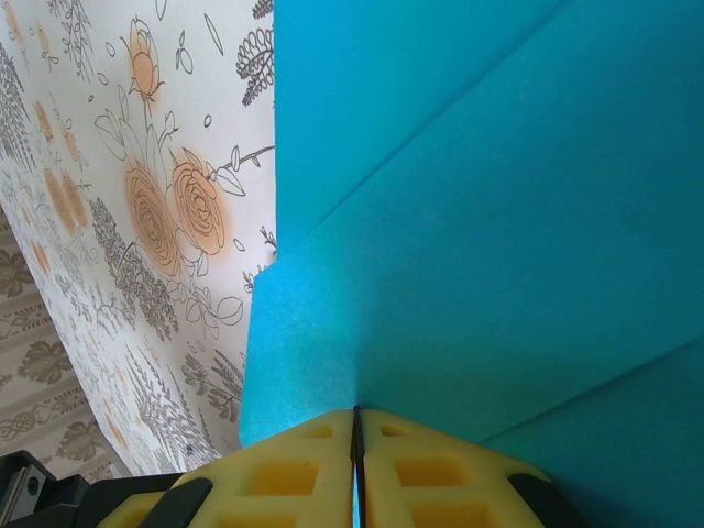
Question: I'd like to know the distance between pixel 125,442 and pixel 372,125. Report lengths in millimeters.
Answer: 490mm

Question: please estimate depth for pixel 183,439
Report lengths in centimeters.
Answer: 23.5cm

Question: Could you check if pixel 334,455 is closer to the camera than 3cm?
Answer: No

